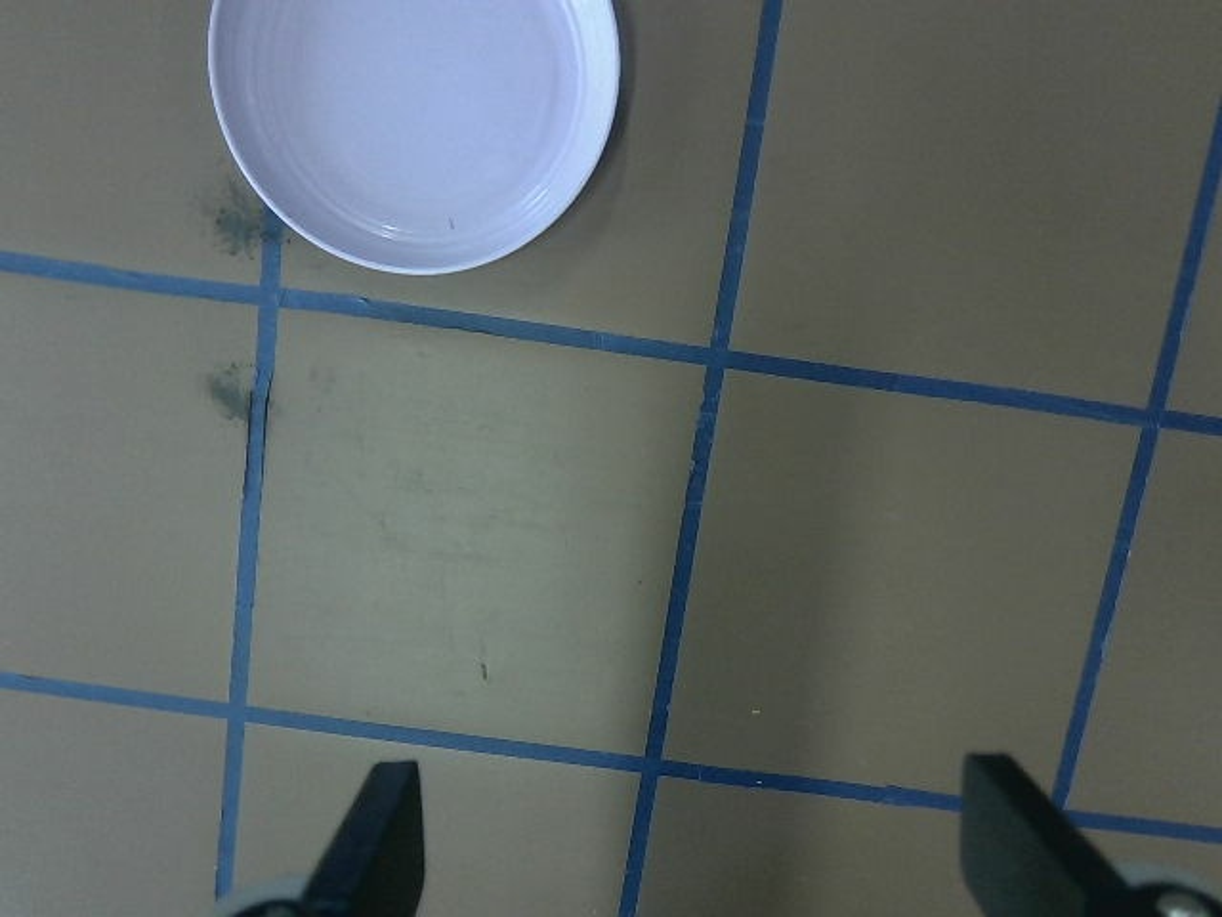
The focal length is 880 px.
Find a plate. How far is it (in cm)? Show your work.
Location: (417, 134)
Opposite edges: (226, 137), (606, 137)
Size in pixels = 606 - 226 = 380 px
Real size ≈ 18.5 cm
Distance from the camera = focal length * real size / size in pixels = 880 * 18.5 / 380 = 42.8 cm
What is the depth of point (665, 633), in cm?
50.0
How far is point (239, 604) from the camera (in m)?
0.497
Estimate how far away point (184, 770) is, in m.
0.514
